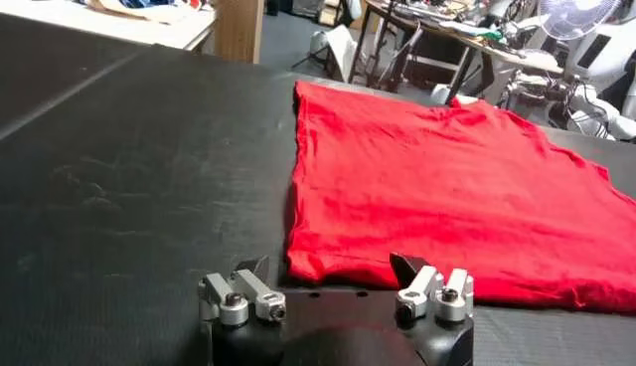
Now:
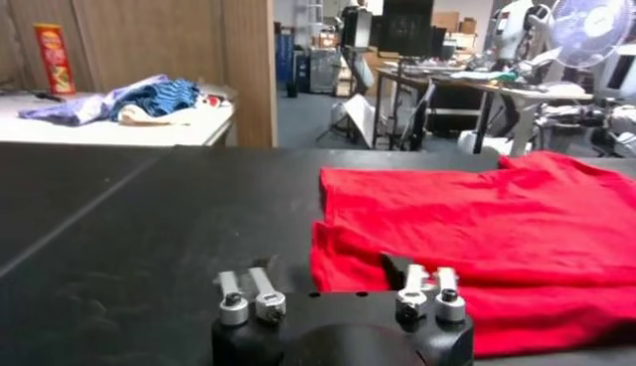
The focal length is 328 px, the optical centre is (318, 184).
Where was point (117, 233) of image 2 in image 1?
[105, 125]
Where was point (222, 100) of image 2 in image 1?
[203, 3]
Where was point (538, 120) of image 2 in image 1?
[509, 86]
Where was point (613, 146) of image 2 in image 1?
[566, 123]
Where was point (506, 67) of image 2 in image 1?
[493, 25]
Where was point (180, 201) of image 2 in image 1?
[166, 103]
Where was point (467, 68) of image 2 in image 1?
[456, 18]
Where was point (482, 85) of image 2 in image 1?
[467, 39]
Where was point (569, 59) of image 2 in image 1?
[554, 28]
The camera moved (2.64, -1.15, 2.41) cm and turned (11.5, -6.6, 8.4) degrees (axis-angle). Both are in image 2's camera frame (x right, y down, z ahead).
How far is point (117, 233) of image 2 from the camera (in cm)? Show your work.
In image 1: (105, 125)
Lens distortion: small
Without the rotation = (105, 125) rotated by (-11.5, 6.6, -8.4) degrees = (155, 220)
Shift in x = 155 - 117 = 38 px
Pixels from centre = 155 - 318 = -163 px
Depth = (focal length × move right - pixels from centre × move ahead) / shift = (328 × 2.64 - (-163) × 2.41) / 38 = (865.92 - (-392.83)) / 38 = 1258.75 / 38 = 33.1 cm
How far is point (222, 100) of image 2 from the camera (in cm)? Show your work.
In image 1: (203, 3)
Lens distortion: small
Without the rotation = (203, 3) rotated by (-11.5, 6.6, -8.4) degrees = (233, 99)
Shift in x = 233 - 222 = 11 px
Pixels from centre = 233 - 318 = -85 px
Depth = (focal length × move right - pixels from centre × move ahead) / shift = (328 × 2.64 - (-85) × 2.41) / 11 = (865.92 - (-204.85)) / 11 = 1070.77 / 11 = 97.3 cm
